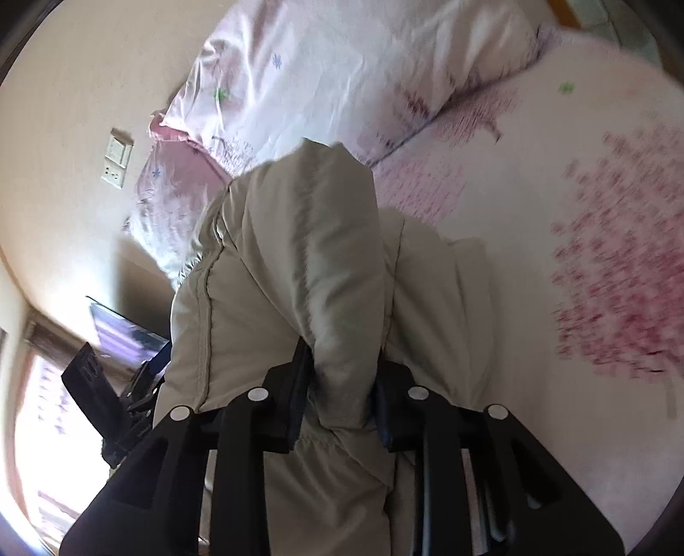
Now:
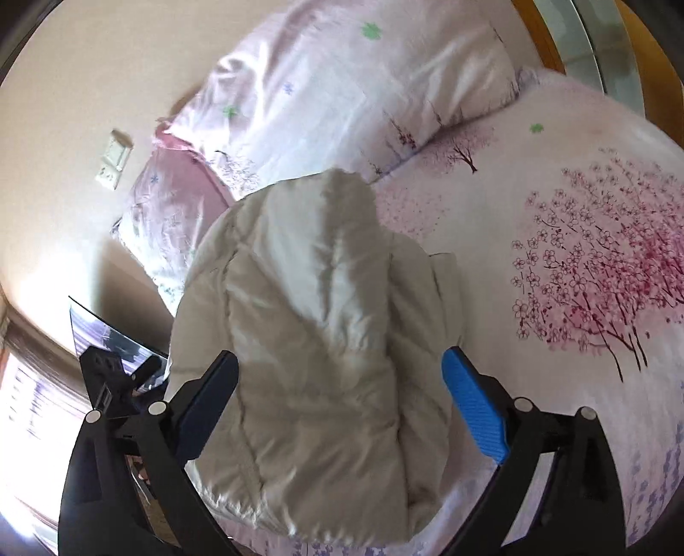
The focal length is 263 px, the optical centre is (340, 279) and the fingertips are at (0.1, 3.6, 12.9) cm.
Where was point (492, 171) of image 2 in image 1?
[520, 139]
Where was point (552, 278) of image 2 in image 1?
[602, 274]
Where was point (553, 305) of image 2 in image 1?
[604, 312]
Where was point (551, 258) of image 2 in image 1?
[601, 247]
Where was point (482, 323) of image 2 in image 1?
[516, 335]
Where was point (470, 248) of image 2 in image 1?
[501, 232]
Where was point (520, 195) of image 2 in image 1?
[556, 165]
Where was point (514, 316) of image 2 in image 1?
[555, 326]
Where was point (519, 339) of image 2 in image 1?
[561, 359]
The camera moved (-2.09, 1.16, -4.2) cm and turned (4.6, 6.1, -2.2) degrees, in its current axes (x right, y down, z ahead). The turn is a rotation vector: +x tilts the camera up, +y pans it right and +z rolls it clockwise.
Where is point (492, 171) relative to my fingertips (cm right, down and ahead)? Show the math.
Same point in image 1: (520, 139)
Lens distortion: too large to triangulate
Estimated depth: about 23.1 cm
Right of the camera: about 16.4 cm
Down from the camera: about -11.7 cm
Offset = (right, down, depth) - fingertips = (16.4, -11.7, 23.1) - (0.1, 3.6, 12.9) = (16.3, -15.3, 10.2) cm
Between the fingers? no
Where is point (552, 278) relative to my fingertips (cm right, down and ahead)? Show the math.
Same point in image 1: (602, 274)
Lens distortion: too large to triangulate
Estimated depth: about 14.2 cm
Right of the camera: about 15.1 cm
Down from the camera: about -0.1 cm
Offset = (right, down, depth) - fingertips = (15.1, -0.1, 14.2) - (0.1, 3.6, 12.9) = (15.0, -3.7, 1.3) cm
Between the fingers? no
